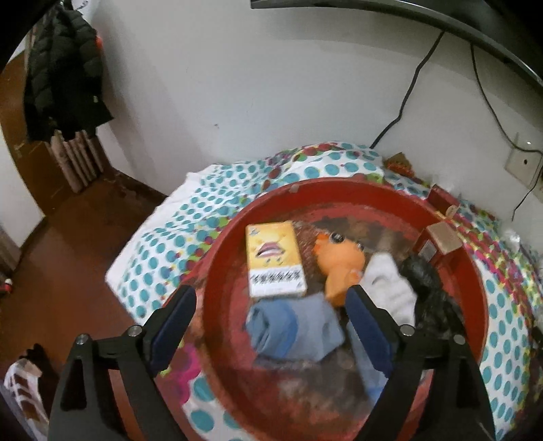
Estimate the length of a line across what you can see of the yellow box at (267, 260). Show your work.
Real size ≈ 5.3 cm
Edges: (247, 262), (301, 258)
Size in the image = √((301 − 247)² + (262 − 258)²) = 54 px
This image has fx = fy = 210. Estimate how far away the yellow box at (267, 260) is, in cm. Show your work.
Depth = focal length × real size ÷ size in the image = 210 × 5.3 ÷ 54 = 20.6 cm
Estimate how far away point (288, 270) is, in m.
0.194
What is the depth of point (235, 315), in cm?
19.6
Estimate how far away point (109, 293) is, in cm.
87.0
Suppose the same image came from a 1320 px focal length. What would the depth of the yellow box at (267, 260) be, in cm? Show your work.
Depth = focal length × real size ÷ size in the image = 1320 × 5.3 ÷ 54 = 129.6 cm
